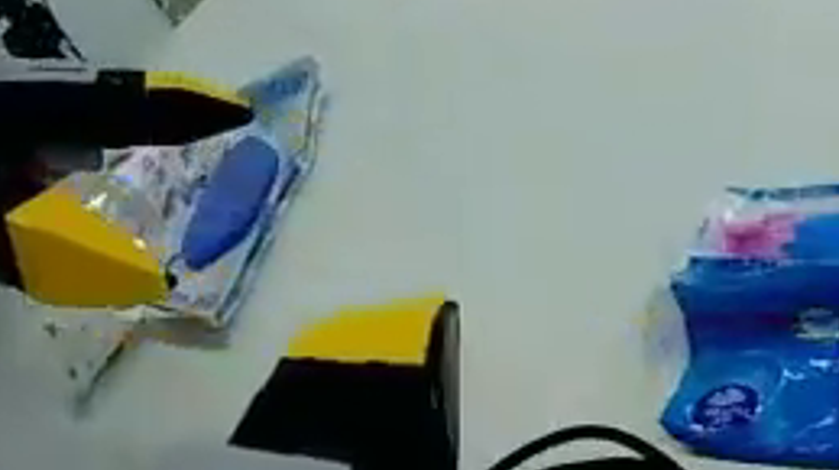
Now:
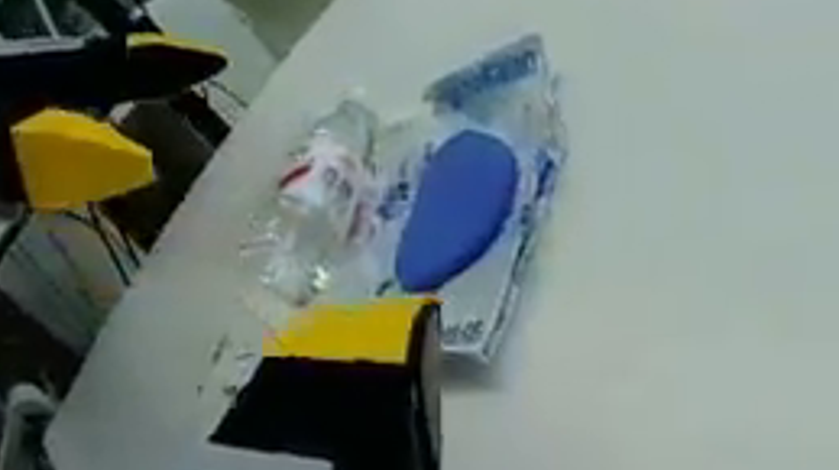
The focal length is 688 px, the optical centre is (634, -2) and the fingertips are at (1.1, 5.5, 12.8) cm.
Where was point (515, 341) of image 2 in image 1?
[243, 312]
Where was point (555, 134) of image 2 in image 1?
[308, 147]
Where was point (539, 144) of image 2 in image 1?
[292, 153]
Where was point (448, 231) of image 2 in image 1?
[221, 218]
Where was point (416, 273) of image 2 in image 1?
[192, 251]
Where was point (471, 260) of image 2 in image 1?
[230, 244]
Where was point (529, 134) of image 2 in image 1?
[290, 144]
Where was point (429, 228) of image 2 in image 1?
[210, 214]
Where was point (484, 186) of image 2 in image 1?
[250, 184]
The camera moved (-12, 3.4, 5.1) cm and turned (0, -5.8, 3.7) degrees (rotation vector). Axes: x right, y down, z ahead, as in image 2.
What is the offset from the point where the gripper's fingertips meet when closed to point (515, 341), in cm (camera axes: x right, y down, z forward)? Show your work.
In image 1: (243, 312)
Lens distortion: too large to triangulate
Estimated depth ~ 27.9 cm
Right of the camera ~ -5.4 cm
Down from the camera ~ 15.5 cm
From the fingertips = (right, down, depth) - fingertips = (-5.4, 15.5, 27.9) - (1.1, 5.5, 12.8) = (-6.5, 10.0, 15.1) cm
Would the fingertips close on that exact spot? no
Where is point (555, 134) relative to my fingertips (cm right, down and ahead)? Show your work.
In image 1: (308, 147)
Lens distortion: too large to triangulate
Estimated depth ~ 37.3 cm
Right of the camera ~ -4.4 cm
Down from the camera ~ 7.5 cm
From the fingertips = (right, down, depth) - fingertips = (-4.4, 7.5, 37.3) - (1.1, 5.5, 12.8) = (-5.5, 2.0, 24.5) cm
Would the fingertips close on that exact spot? no
